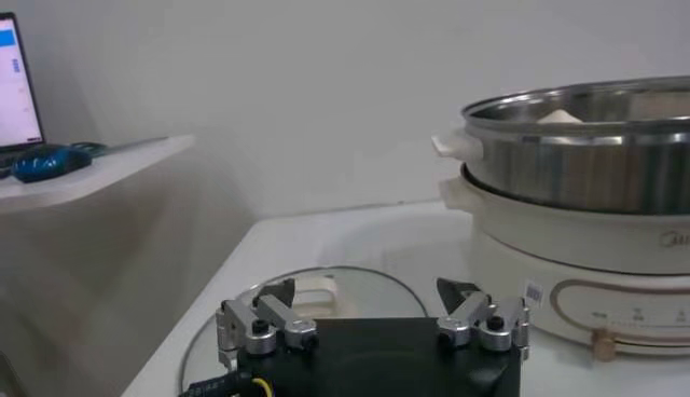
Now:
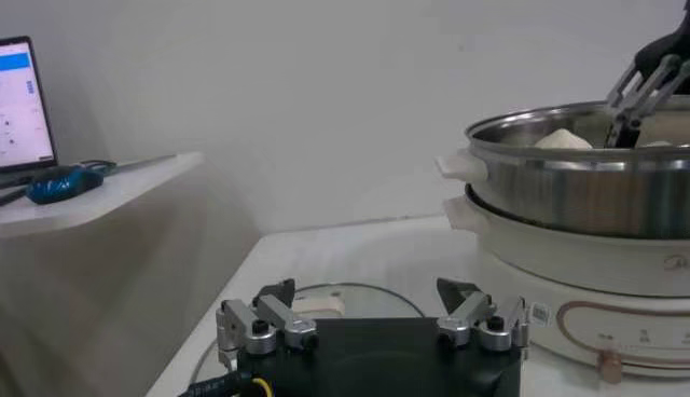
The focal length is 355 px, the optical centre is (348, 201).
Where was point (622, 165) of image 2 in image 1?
[620, 139]
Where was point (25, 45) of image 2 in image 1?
[9, 22]
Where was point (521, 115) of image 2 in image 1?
[518, 97]
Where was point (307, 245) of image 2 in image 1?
[302, 230]
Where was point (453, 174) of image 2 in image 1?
[448, 152]
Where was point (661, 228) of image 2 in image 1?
[658, 203]
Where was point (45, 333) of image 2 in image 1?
[38, 319]
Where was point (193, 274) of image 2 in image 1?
[187, 260]
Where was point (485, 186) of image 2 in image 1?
[481, 165]
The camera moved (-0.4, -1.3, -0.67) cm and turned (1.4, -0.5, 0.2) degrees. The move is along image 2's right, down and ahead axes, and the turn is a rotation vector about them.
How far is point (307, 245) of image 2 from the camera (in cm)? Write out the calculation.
Same point in image 1: (302, 230)
Lens distortion: small
With the camera's turn undone = (302, 230) rotated by (-1.4, 0.5, -0.2) degrees = (305, 239)
Parallax in y = 239 - 245 = -6 px, too small to triangulate
Depth ≈ 70.6 cm
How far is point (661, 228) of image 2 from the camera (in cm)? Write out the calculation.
Same point in image 1: (658, 203)
Lens distortion: small
With the camera's turn undone = (658, 203) rotated by (-1.4, 0.5, -0.2) degrees = (664, 211)
Parallax in y = 211 - 228 = -17 px
Pixels from centre = 211 - 201 = 10 px
Depth = (focal length × move down - pixels from centre × move ahead) / parallax = (355 × (-1.3) - 10 × (-0.67)) / (-17) = (-461.5 - (-6.7)) / (-17) = -454.8 / (-17) = 26.8 cm
